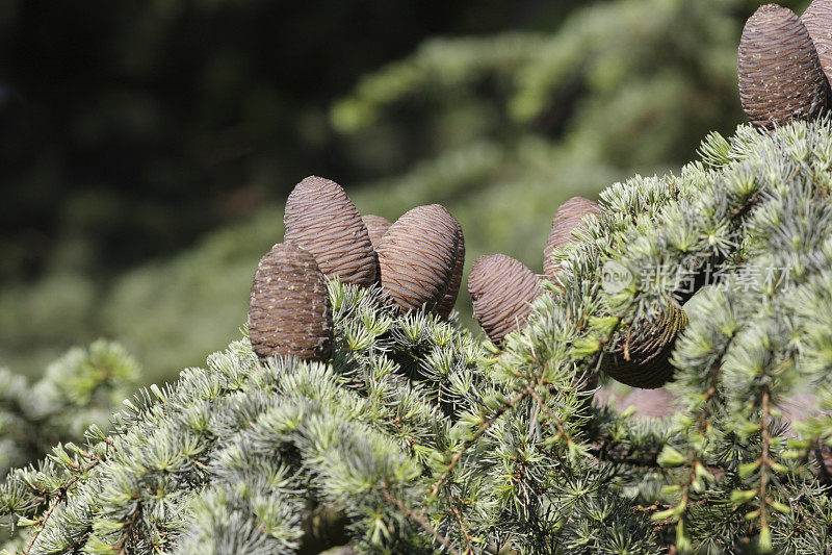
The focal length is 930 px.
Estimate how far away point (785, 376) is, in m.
0.531
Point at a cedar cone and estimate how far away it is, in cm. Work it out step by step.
Location: (290, 305)
Endpoints: (282, 243), (297, 357)
Span in pixels = sqrt((297 - 282)^2 + (357 - 243)^2) = 115 px
Physical span ≈ 8.0 cm
Distance from the camera = focal length * physical span / span in pixels = 930 * 8.0 / 115 = 64.7 cm
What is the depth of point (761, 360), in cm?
52.9
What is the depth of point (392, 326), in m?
0.697
